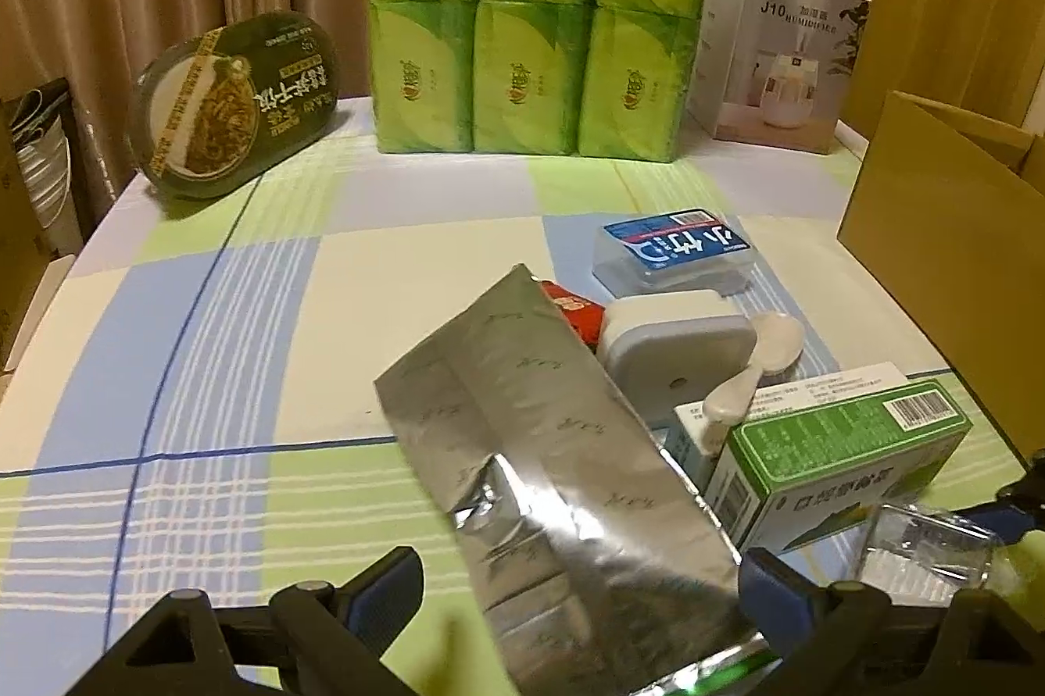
**Question:** Would the NumPy slice img[:, img.shape[1] // 2:] include the part of the open cardboard box seen at [1008, 262]?
**Answer:** Yes

**Question:** Would a gripper nudging the open cardboard box seen at [1008, 262] straight to the image's vertical midline push it left or right?
**Answer:** Left

